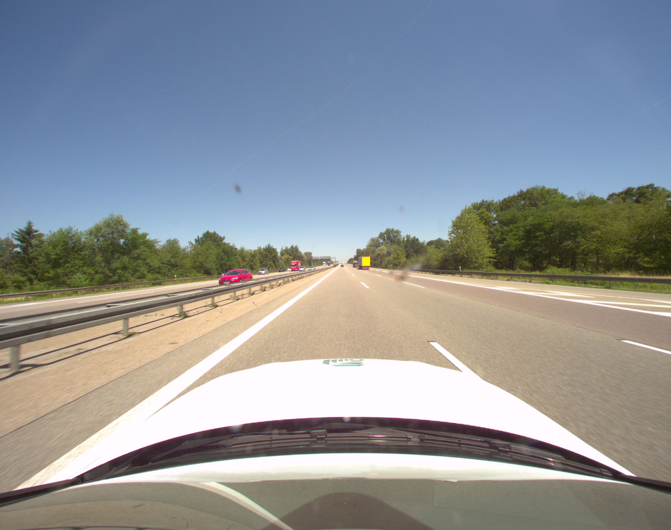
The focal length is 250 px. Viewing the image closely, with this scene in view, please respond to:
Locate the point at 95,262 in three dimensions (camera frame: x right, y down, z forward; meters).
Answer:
(-29.26, -0.32, 31.50)

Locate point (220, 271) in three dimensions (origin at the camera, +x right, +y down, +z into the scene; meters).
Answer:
(-27.69, 1.47, 61.70)

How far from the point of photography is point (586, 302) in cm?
979

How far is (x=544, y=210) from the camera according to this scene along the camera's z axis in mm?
41926

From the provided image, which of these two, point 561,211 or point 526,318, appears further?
point 561,211

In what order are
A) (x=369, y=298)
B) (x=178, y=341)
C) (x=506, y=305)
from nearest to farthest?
(x=178, y=341) → (x=506, y=305) → (x=369, y=298)

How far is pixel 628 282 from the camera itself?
1725cm

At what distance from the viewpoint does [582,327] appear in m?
5.88

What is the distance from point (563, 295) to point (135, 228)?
4757 cm

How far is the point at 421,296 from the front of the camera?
12.1m

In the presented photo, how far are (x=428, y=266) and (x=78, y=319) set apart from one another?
1936 inches

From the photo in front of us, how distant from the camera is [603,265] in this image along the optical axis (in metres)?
34.1

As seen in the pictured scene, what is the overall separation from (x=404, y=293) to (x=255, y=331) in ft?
30.0

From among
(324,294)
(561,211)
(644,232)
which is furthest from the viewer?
(561,211)

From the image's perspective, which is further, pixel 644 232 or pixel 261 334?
pixel 644 232

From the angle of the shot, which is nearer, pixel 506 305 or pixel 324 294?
pixel 506 305

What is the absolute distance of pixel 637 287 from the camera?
54.1 ft

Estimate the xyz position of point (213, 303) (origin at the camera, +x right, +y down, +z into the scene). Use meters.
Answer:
(-5.32, 1.66, 11.21)

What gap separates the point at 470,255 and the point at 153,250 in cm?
8707

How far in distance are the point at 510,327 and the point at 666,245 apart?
4225cm

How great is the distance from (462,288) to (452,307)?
300 inches

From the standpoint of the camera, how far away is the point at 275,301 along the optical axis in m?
11.0

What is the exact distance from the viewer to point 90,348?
199 inches
